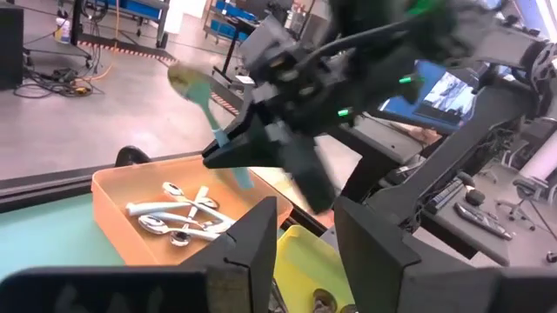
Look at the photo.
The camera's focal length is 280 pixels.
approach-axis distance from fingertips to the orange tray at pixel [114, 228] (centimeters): 19.6
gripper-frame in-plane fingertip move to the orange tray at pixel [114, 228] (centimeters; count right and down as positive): -21.5, 14.1
